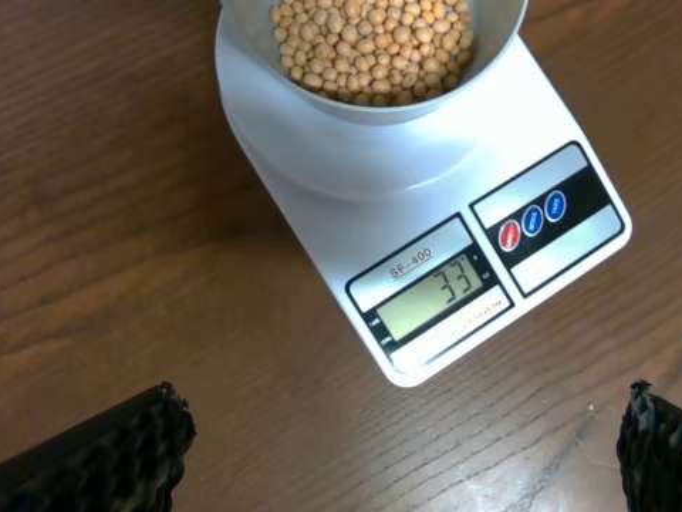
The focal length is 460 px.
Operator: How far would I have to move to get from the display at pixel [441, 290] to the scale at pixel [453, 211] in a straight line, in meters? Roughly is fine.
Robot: 0.04 m
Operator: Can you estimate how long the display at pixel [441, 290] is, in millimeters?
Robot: 51 mm
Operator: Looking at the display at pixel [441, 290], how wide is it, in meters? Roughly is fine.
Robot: 0.02 m
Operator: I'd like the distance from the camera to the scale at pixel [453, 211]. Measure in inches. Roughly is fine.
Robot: 9 in
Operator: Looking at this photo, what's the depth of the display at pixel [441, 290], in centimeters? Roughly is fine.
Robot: 23 cm
